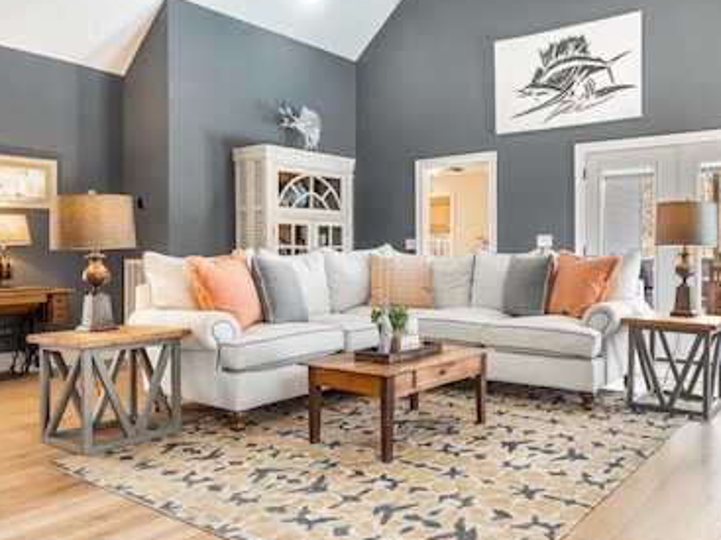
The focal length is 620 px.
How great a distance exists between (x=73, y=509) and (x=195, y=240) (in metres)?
3.68

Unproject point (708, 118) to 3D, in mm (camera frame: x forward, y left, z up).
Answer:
(4913, -2996, 1309)

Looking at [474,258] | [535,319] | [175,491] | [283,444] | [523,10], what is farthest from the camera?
[523,10]

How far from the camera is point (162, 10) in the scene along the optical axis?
5952mm

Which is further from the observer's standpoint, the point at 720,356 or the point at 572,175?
the point at 572,175

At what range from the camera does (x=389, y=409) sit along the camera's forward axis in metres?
2.99

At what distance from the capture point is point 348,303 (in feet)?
16.9

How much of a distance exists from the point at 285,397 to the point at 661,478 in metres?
2.20

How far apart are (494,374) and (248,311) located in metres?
1.67

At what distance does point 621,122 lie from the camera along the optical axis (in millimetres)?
5461

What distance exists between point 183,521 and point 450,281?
3.10 m

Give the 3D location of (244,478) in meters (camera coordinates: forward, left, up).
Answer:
(2.93, 0.50, -0.94)

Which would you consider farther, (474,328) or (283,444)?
(474,328)

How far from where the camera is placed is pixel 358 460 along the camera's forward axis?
9.99 feet

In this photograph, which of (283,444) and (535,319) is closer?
(283,444)

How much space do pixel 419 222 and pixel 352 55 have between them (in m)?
2.25

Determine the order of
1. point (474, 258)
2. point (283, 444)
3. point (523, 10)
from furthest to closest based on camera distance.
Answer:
point (523, 10) → point (474, 258) → point (283, 444)

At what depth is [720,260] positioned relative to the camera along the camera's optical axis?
483 cm

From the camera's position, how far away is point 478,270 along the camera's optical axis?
16.5ft

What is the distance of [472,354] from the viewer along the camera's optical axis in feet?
11.5

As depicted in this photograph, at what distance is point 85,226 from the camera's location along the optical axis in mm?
3593

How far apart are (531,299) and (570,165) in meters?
2.03

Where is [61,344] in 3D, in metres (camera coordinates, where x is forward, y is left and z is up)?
(3.42, 1.47, -0.38)
